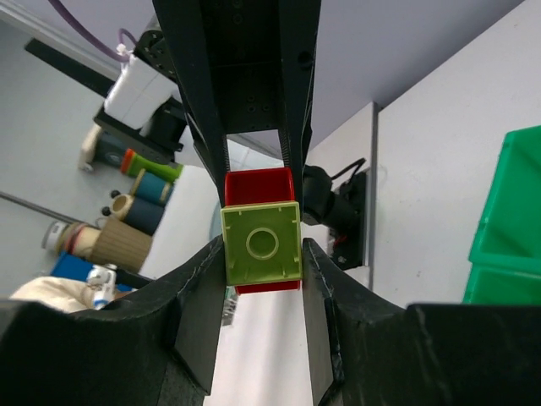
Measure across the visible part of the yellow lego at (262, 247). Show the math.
Physical size: about 3.3 cm
Opposite edges: (259, 205), (266, 283)
Apparent size = sqrt((266 - 259)^2 + (283 - 205)^2) = 78 px
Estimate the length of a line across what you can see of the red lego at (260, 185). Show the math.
Physical size: about 3.3 cm
Opposite edges: (224, 189), (293, 183)
Apparent size = sqrt((293 - 224)^2 + (189 - 183)^2) = 69 px
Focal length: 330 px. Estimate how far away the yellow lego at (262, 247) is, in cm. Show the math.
Distance from the camera = focal length * physical size / apparent size = 330 * 3.3 / 78 = 14.0 cm
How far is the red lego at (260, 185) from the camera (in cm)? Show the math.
Distance from the camera = focal length * physical size / apparent size = 330 * 3.3 / 69 = 15.8 cm
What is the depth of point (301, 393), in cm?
55.2
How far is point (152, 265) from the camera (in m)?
2.097
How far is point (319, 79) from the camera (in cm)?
73.1
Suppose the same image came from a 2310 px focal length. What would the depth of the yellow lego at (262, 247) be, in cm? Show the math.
Distance from the camera = focal length * physical size / apparent size = 2310 * 3.3 / 78 = 97.7 cm
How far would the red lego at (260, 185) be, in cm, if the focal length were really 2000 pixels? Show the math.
Distance from the camera = focal length * physical size / apparent size = 2000 * 3.3 / 69 = 95.7 cm
